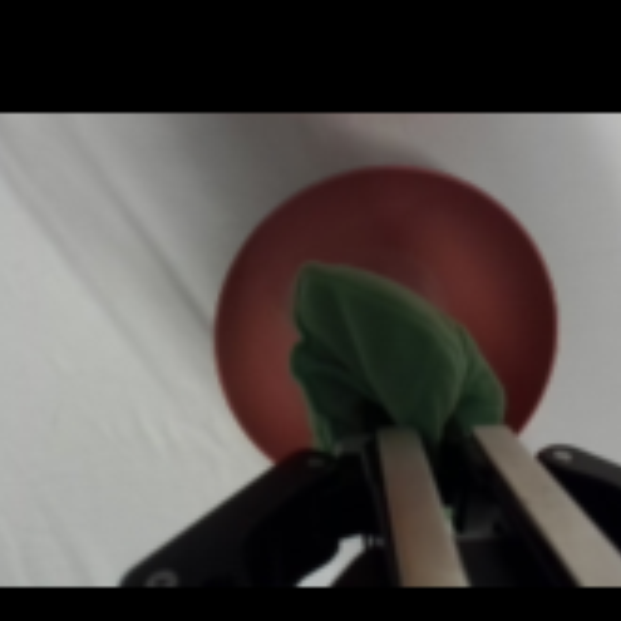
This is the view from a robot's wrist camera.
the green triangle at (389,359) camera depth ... 4.9 inches
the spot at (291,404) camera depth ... 10.1 inches
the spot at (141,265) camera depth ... 11.2 inches
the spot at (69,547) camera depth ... 12.7 inches
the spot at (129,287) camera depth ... 11.3 inches
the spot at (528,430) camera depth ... 11.6 inches
